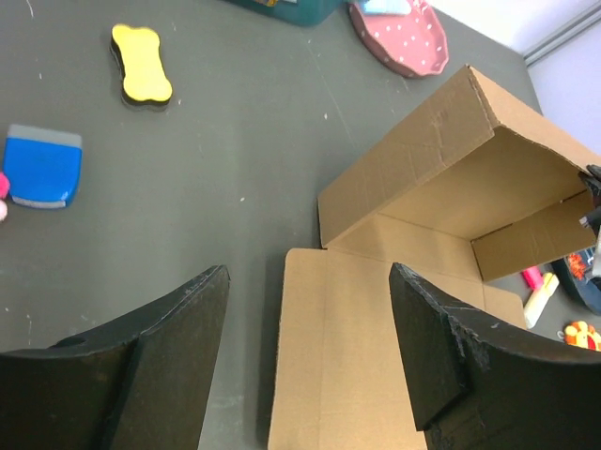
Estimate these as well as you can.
If this image were displayed normally, would the yellow sponge show up on the right or left half?
1: right 2: left
2
Which side of the yellow sponge do I put my fingers on to slide it farther from the gripper, left or right, in the camera view?
1: right 2: left
1
If the box at (468, 196) were slid sideways to the farther side edge of the photo, which edge would it reach, left or right?
1: left 2: right
1
